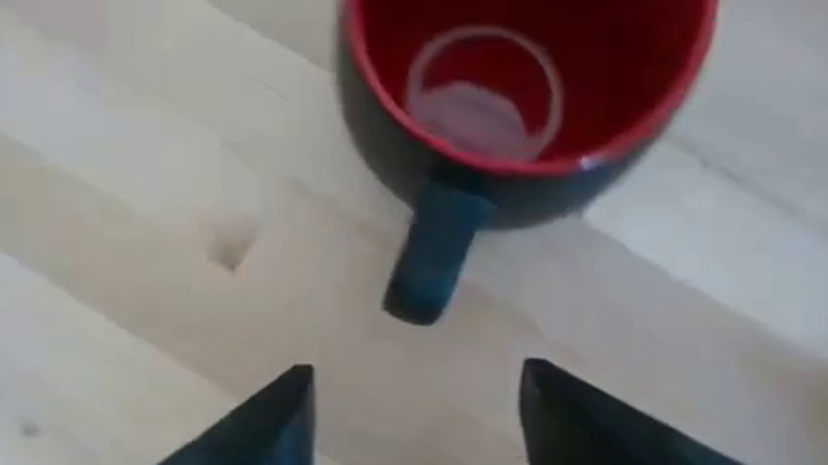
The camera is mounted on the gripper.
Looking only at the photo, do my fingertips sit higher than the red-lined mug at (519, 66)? No.
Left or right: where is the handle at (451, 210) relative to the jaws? Right, judging by the image.
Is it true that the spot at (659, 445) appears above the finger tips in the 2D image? No.
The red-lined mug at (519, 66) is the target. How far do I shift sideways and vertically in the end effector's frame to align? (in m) Move 0.048 m right and 0.058 m up.
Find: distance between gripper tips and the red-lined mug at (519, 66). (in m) I estimate 0.163 m.
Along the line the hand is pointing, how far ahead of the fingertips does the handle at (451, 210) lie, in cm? I'd say 5.4 cm.
